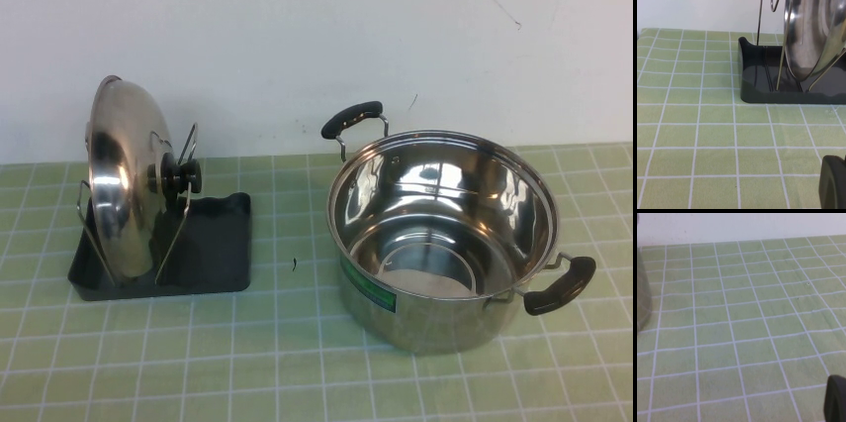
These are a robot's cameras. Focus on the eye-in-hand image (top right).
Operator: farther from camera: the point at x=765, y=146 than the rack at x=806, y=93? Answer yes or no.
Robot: No
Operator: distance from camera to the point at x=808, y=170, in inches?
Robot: Roughly 12.0 in.
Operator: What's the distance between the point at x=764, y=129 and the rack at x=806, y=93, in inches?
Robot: About 3.5 in.
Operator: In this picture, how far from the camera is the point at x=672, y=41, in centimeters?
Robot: Close to 54.4 cm.
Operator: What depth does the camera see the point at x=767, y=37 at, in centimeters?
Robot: 58.1 cm from the camera.
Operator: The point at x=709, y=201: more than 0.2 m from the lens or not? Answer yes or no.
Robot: Yes
